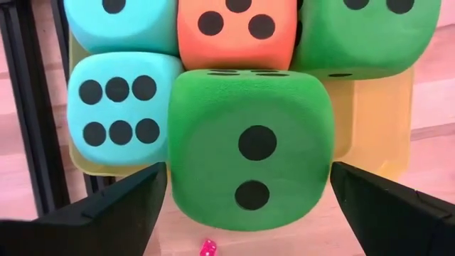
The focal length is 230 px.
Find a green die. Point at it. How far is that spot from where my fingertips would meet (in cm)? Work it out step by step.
Where the fingertips would meet: pixel (250, 170), depth ~ 11.0 cm
Green die: pixel (249, 145), depth ~ 9.9 cm
Ahead = object depth - fingertip depth = 9.9 - 11.0 = -1.1 cm
Right of the fingertips ~ -0.2 cm
Down from the fingertips ~ -1.2 cm
Total distance = sqrt(ahead**2 + right**2 + down**2) = sqrt((-1.1)**2 + (-0.2)**2 + (-1.2)**2) = 1.6 cm
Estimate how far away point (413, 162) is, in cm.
22.8
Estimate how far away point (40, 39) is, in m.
0.237
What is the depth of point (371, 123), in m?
0.228
